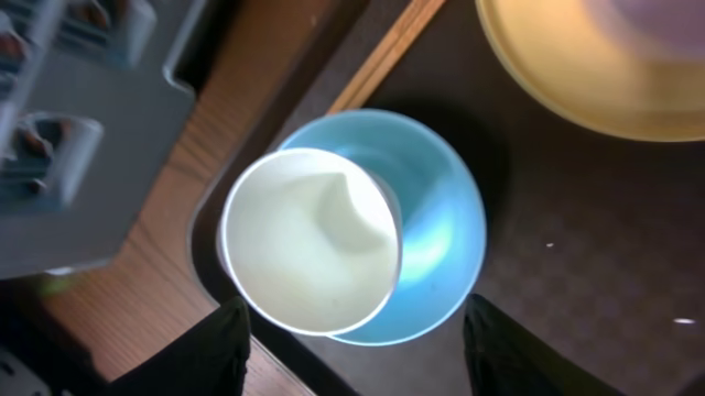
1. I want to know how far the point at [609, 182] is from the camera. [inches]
7.6 in
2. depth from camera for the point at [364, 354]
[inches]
9.2 in
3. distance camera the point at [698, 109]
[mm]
176 mm
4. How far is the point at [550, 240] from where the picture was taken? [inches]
8.0 in
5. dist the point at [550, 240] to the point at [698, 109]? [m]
0.094 m
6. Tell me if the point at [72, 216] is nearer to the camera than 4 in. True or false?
false
